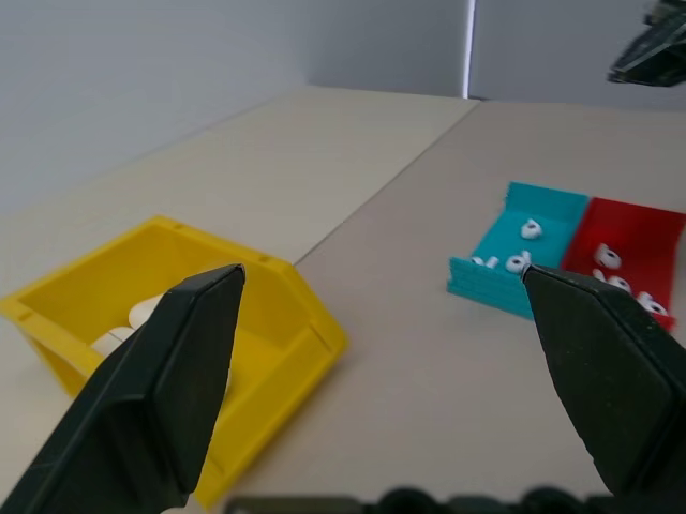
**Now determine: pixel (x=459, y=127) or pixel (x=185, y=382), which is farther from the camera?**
pixel (x=459, y=127)

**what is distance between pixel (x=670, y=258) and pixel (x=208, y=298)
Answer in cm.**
36.6

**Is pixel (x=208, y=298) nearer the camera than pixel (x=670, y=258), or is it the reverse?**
pixel (x=208, y=298)

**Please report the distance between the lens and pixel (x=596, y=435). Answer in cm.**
7.4

